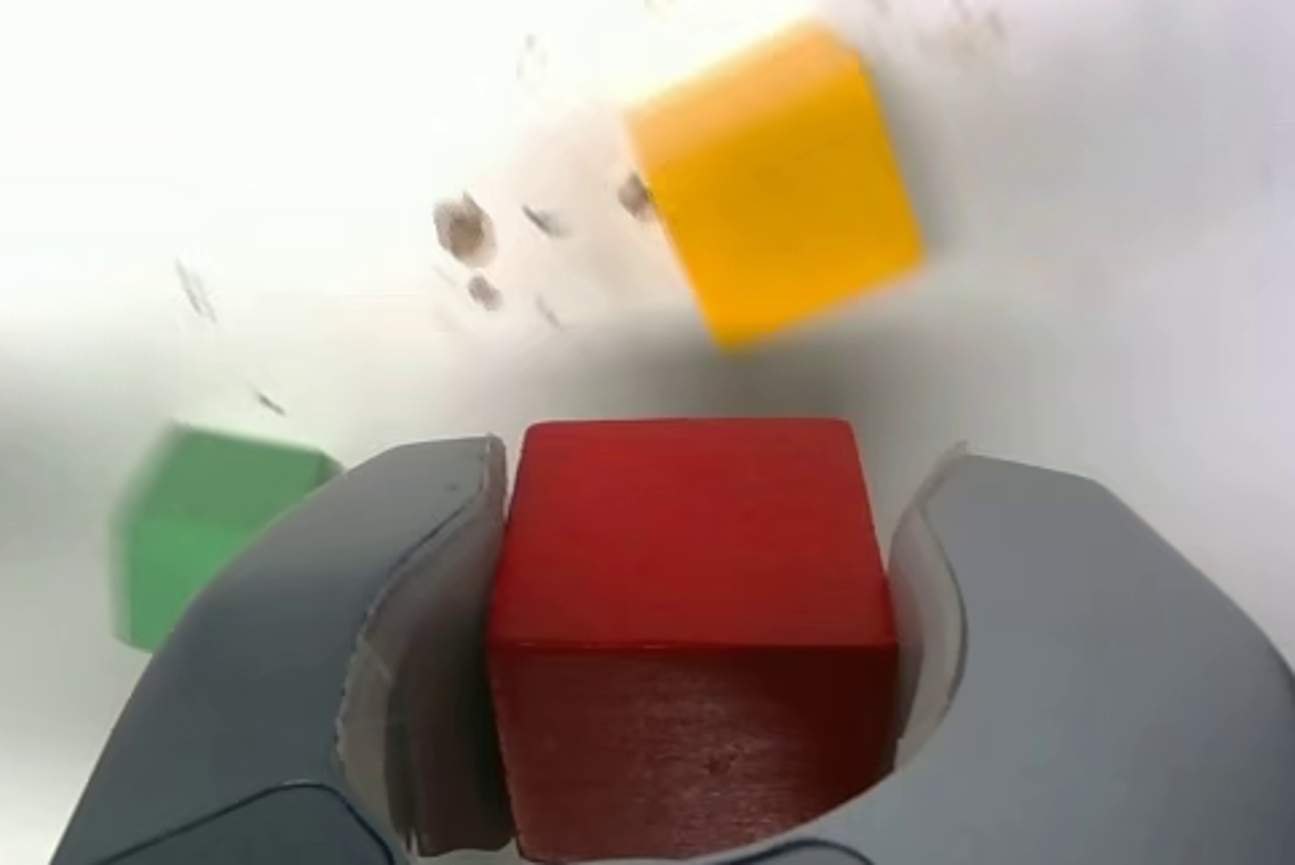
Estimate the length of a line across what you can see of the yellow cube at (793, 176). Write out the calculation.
Real span ≈ 3.9 cm
Edges: (669, 233), (886, 134)
Span in the image = √((886 − 669)² + (233 − 134)²) = 239 px
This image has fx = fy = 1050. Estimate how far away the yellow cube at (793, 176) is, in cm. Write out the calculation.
Distance from the camera = focal length × real span ÷ span in the image = 1050 × 3.9 ÷ 239 = 17.1 cm
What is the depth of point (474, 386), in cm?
25.0
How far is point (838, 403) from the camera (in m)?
0.249
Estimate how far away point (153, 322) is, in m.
0.243
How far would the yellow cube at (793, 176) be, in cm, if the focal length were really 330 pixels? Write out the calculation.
Distance from the camera = focal length × real span ÷ span in the image = 330 × 3.9 ÷ 239 = 5.4 cm
